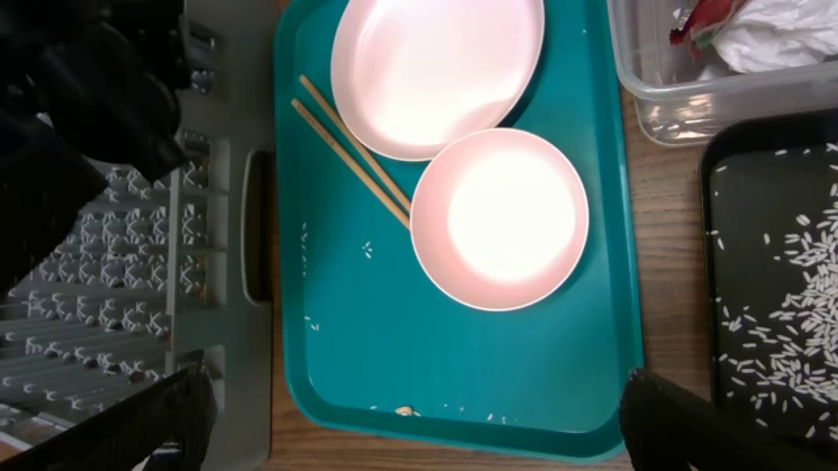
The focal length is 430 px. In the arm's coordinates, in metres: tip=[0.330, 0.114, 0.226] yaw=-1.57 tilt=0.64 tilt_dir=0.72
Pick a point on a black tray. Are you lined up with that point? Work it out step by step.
Black tray: at (773, 187)
Going straight down, the gripper lands at: (560, 295)
Gap right in the image ≈ 0.121 m
Gap up in the image ≈ 0.070 m
Image right, in the arm's axes = (cos(yaw), sin(yaw)) = (cos(-1.57), sin(-1.57)) = (0.001, -1.000)
Image up, in the arm's axes = (-sin(yaw), cos(yaw)) = (1.000, 0.001)
Move = gap right × image right + gap up × image up = 0.121 × (0.001, -1.000) + 0.070 × (1.000, 0.001) = (0.070, -0.121) m
Target = tip + move = (0.330, 0.114) + (0.070, -0.121) = (0.400, -0.007) m
Distance to move = √(0.070² + (-0.121)²) = 0.140 m
Lined up (within 0.02 m)? 0.140 ≥ 0.02, so no
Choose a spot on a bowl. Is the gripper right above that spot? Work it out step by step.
Bowl: at (499, 213)
Going straight down, the gripper lands at: (560, 295)
Gap right in the image ≈ -0.043 m
Gap up in the image ≈ 0.058 m
Image right, in the arm's axes = (cos(yaw), sin(yaw)) = (cos(-1.57), sin(-1.57)) = (0.001, -1.000)
Image up, in the arm's axes = (-sin(yaw), cos(yaw)) = (1.000, 0.001)
Move = gap right × image right + gap up × image up = -0.043 × (0.001, -1.000) + 0.058 × (1.000, 0.001) = (0.058, 0.043) m
Target = tip + move = (0.330, 0.114) + (0.058, 0.043) = (0.388, 0.157) m
Distance to move = √(0.058² + 0.043²) = 0.072 m
Lined up (within 0.02 m)? 0.072 ≥ 0.02, so no
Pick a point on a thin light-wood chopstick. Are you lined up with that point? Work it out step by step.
Thin light-wood chopstick: at (297, 105)
Going straight down, the gripper lands at: (560, 295)
Gap right in the image ≈ -0.246 m
Gap up in the image ≈ 0.172 m
Image right, in the arm's axes = (cos(yaw), sin(yaw)) = (cos(-1.57), sin(-1.57)) = (0.001, -1.000)
Image up, in the arm's axes = (-sin(yaw), cos(yaw)) = (1.000, 0.001)
Move = gap right × image right + gap up × image up = -0.246 × (0.001, -1.000) + 0.172 × (1.000, 0.001) = (0.172, 0.246) m
Target = tip + move = (0.330, 0.114) + (0.172, 0.246) = (0.502, 0.360) m
Distance to move = √(0.172² + 0.246²) = 0.300 m
Lined up (within 0.02 m)? 0.300 ≥ 0.02, so no
